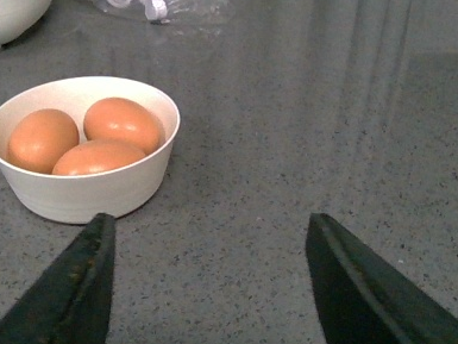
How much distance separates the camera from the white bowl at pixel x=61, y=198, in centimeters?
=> 25.4 centimeters.
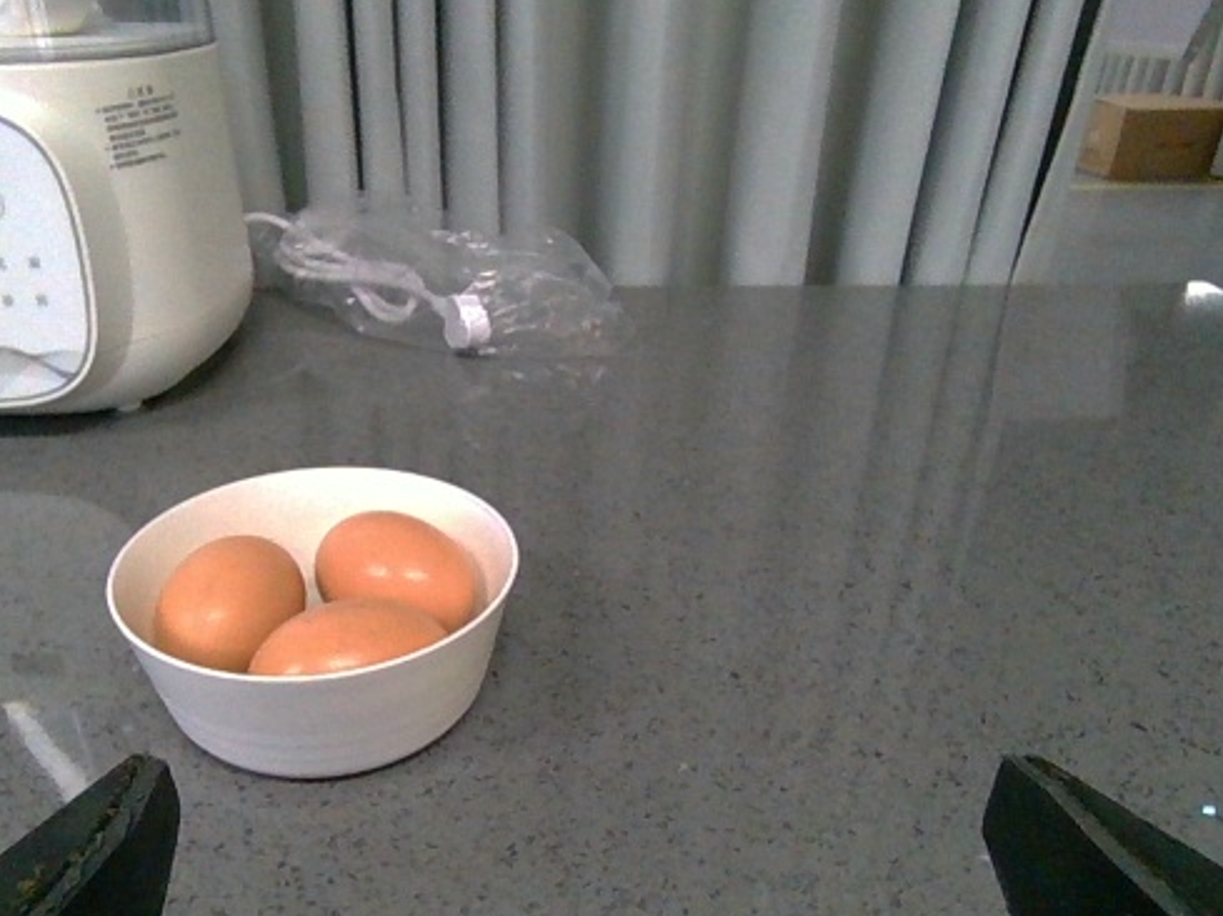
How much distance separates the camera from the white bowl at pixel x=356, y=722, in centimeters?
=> 25.6 centimeters.
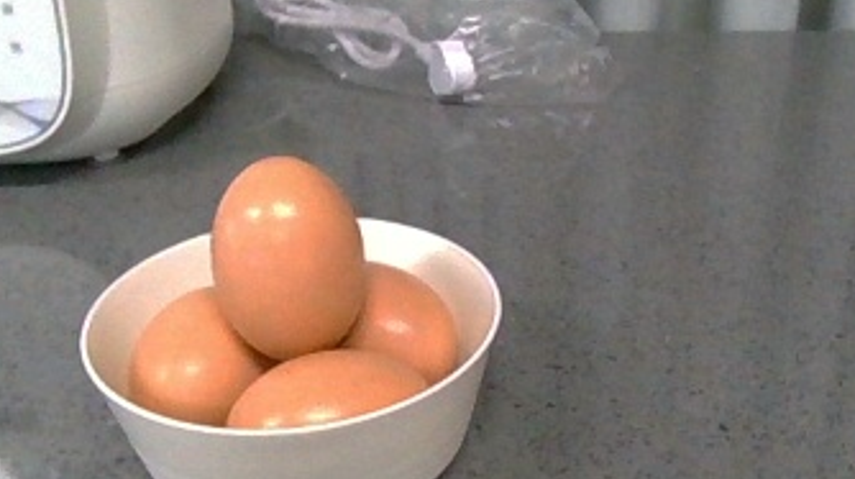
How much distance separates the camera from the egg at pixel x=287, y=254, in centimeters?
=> 27.1 centimeters.
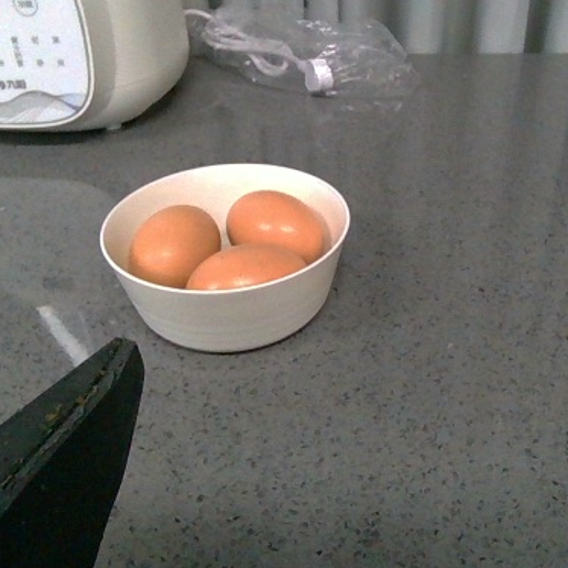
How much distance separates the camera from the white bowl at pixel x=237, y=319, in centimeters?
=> 25.5 centimeters.
